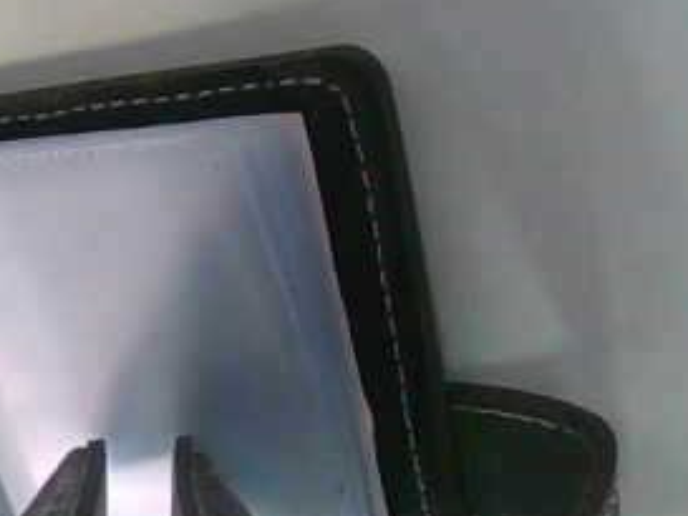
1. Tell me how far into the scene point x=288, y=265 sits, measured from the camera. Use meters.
The depth is 0.127 m.
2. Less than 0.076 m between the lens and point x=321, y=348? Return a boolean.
false
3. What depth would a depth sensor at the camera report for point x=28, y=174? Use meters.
0.136 m, roughly.
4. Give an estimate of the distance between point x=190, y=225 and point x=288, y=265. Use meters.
Roughly 0.013 m in a straight line.
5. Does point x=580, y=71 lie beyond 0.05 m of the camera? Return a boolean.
true
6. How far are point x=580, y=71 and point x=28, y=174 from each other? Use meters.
That's roughly 0.067 m.
